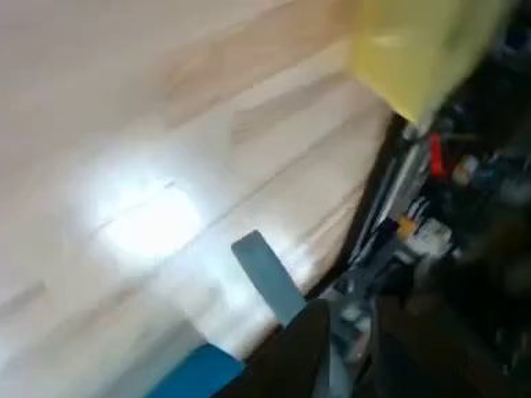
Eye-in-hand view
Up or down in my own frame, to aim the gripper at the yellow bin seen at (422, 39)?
up
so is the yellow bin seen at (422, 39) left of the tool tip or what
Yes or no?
No
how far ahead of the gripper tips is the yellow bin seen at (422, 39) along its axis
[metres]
0.230
